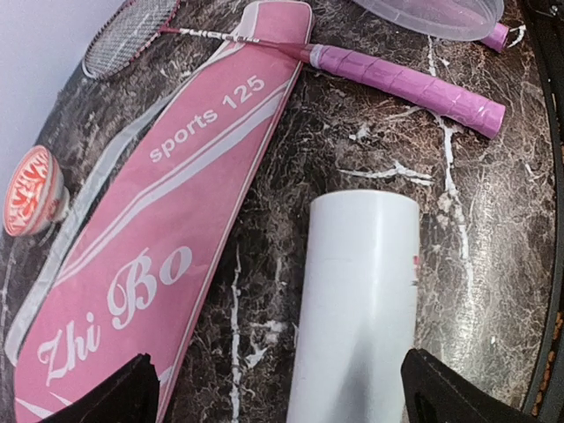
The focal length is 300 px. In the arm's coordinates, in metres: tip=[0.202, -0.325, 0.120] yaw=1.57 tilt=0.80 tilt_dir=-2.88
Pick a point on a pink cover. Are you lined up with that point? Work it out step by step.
Pink cover: pixel (126, 297)
Going straight down, the gripper lands at: (309, 353)
Offset right in the image ≈ -0.168 m
Offset up in the image ≈ 0.033 m
Image right, in the arm's axes = (cos(yaw), sin(yaw)) = (cos(1.57), sin(1.57)) = (0.001, 1.000)
Image up, in the arm's axes = (-sin(yaw), cos(yaw)) = (-1.000, 0.001)
Move = offset right × image right + offset up × image up = -0.168 × (0.001, 1.000) + 0.033 × (-1.000, 0.001) = (-0.033, -0.168) m
New position = tip + move = (0.202, -0.325) + (-0.033, -0.168) = (0.169, -0.493) m
Distance to move = √((-0.033)² + (-0.168)²) = 0.171 m
Lined up (within 0.02 m)? 0.171 ≥ 0.02, so no
